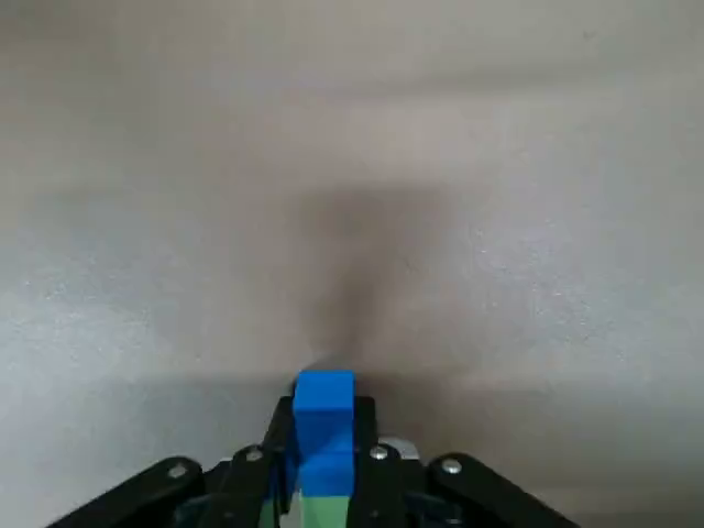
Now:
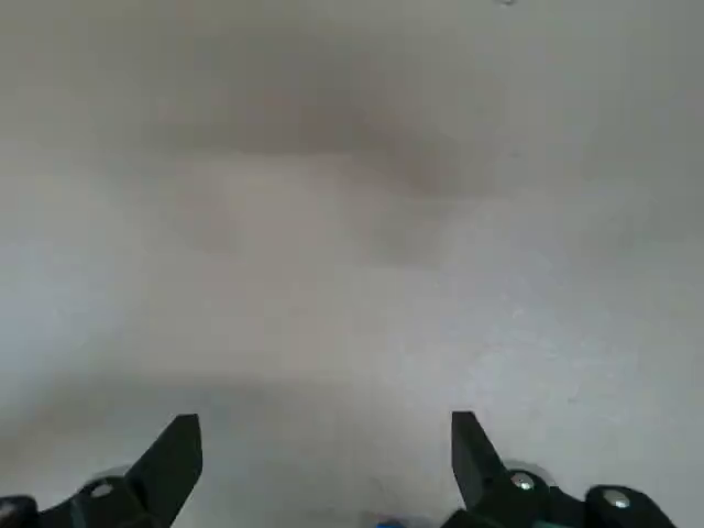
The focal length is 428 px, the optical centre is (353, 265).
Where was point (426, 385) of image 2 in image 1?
[328, 37]
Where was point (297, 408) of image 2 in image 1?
[107, 139]
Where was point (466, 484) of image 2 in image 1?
on the gripper
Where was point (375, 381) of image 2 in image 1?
[232, 45]
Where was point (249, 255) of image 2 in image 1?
out of view
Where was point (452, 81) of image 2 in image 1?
out of view
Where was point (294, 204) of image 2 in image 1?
out of view
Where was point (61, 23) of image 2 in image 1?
out of view
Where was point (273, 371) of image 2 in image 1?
[38, 59]
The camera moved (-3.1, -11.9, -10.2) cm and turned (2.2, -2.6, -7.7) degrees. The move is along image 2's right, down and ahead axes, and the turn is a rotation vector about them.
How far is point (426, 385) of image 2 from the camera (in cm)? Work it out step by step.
Match in image 1: (328, 37)
Lens distortion: small
With the camera's turn undone = (328, 37) rotated by (-2.2, 2.6, 7.7) degrees = (377, 58)
Shift in y = 58 - 385 = -327 px
Pixels from centre = 58 - 265 = -207 px
Depth = (focal length × move down - pixels from centre × move ahead) / shift = (428 × (-11.9) - (-207) × (-10.2)) / (-327) = (-5093.2 - 2111.4) / (-327) = -7204.6 / (-327) = 22.0 cm
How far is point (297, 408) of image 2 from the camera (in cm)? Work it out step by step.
Match in image 1: (107, 139)
Lens distortion: small
With the camera's turn undone = (107, 139) rotated by (-2.2, 2.6, 7.7) degrees = (152, 130)
Shift in y = 130 - 408 = -278 px
Pixels from centre = 130 - 265 = -135 px
Depth = (focal length × move down - pixels from centre × move ahead) / shift = (428 × (-11.9) - (-135) × (-10.2)) / (-278) = (-5093.2 - 1377) / (-278) = -6470.2 / (-278) = 23.3 cm
